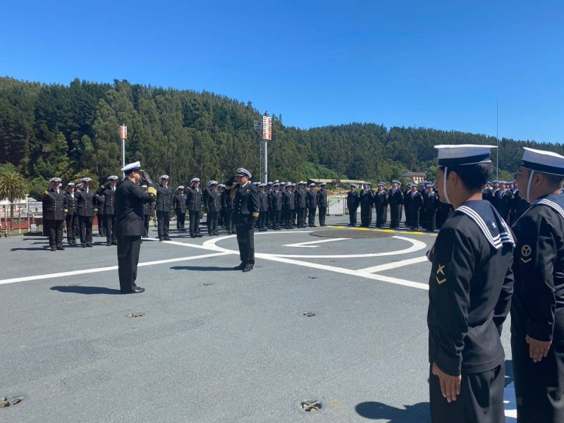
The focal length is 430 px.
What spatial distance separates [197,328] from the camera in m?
5.29

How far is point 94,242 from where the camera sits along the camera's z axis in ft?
44.1

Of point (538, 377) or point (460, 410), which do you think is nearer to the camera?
point (460, 410)

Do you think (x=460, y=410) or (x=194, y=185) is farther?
(x=194, y=185)

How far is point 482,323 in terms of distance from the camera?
2.33 m

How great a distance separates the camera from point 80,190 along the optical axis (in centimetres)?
1311

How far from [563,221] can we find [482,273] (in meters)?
1.04

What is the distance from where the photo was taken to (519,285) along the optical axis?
288 cm

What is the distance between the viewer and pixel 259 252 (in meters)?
11.3

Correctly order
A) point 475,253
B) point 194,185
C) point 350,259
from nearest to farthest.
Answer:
point 475,253, point 350,259, point 194,185

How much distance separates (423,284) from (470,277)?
579 cm

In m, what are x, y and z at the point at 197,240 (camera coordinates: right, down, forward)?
(-2.76, 0.94, 14.24)

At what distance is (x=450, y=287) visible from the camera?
2201 millimetres

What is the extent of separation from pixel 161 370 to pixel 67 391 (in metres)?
0.80

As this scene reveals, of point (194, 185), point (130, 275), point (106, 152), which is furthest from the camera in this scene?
point (106, 152)

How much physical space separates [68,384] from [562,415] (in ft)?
12.6

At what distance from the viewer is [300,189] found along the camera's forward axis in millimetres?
19547

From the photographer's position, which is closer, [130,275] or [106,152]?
[130,275]

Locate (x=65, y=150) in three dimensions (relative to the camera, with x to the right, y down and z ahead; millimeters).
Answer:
(-38589, -10855, 77375)

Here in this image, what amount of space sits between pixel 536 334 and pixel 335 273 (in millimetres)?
5950

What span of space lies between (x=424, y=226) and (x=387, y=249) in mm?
7544

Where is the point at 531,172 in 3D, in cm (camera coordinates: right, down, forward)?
(185, -29, 321)

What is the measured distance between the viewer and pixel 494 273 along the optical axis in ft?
7.59
